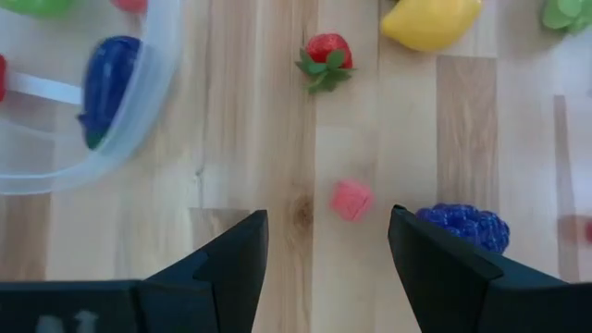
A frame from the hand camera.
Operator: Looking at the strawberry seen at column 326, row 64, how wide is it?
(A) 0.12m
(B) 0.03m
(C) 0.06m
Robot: (B) 0.03m
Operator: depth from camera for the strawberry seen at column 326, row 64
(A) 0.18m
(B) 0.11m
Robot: (A) 0.18m
